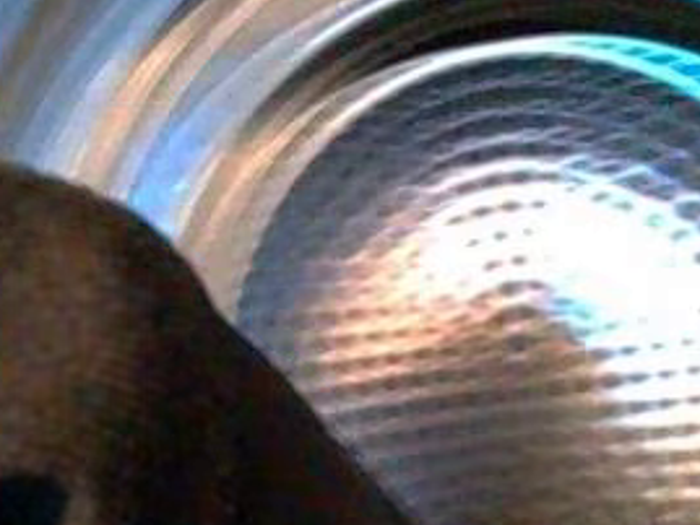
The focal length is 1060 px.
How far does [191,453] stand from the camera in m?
0.064

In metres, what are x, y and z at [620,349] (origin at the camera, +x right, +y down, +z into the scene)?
(0.115, 0.037, 0.447)

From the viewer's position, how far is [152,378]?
0.063m

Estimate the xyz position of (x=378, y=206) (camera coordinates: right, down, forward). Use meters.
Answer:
(0.013, -0.024, 0.476)

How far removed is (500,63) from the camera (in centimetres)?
46.9

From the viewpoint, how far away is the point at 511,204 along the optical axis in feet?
1.518

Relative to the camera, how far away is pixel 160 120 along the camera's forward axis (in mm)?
458

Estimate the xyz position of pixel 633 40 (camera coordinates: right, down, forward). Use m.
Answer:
(0.120, -0.093, 0.457)

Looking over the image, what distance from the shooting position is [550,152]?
1.514 feet

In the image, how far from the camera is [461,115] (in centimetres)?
47.1

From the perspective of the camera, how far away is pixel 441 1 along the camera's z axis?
0.461m

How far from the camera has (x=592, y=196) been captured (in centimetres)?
45.4

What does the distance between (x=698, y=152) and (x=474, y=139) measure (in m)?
0.094

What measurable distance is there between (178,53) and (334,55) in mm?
66

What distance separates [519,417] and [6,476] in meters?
0.410

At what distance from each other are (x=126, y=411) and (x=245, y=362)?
1.3cm

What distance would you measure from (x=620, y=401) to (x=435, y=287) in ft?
0.307
